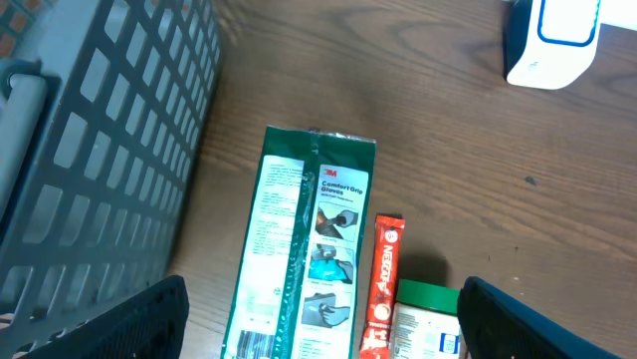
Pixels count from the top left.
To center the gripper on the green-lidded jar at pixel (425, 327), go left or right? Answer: right
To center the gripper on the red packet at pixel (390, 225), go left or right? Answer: right
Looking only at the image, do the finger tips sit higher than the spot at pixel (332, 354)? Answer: yes
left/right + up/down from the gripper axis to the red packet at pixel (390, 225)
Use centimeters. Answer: right 8.2 centimeters, then down 14.3 centimeters
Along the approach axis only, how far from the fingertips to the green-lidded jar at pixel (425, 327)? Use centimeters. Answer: around 13.8 centimeters
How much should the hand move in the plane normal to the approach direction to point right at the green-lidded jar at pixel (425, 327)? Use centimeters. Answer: right 9.8 centimeters, then down 18.3 centimeters
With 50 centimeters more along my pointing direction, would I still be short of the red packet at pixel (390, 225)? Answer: no
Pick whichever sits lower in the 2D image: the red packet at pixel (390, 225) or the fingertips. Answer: the fingertips
